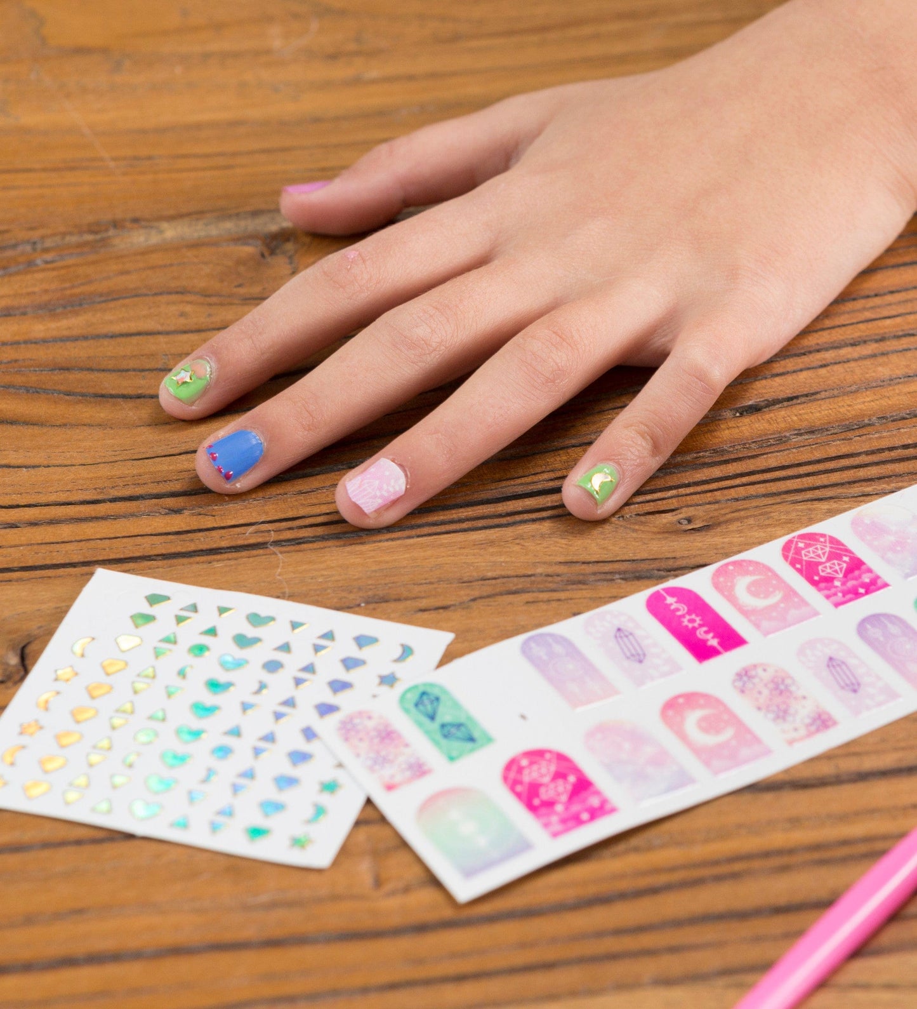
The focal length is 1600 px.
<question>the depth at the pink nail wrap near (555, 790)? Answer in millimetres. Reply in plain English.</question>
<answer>Roughly 200 millimetres.</answer>
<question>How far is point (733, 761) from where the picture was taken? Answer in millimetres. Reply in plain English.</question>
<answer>Point (733, 761) sits about 203 millimetres away.</answer>
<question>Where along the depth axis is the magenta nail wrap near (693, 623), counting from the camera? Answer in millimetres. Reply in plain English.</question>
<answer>It's roughly 218 millimetres from the lens.</answer>
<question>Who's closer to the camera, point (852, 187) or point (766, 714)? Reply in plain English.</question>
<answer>Point (766, 714) is closest.</answer>
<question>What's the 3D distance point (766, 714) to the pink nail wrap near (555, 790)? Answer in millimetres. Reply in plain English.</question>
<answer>Straight line: 30 millimetres.</answer>
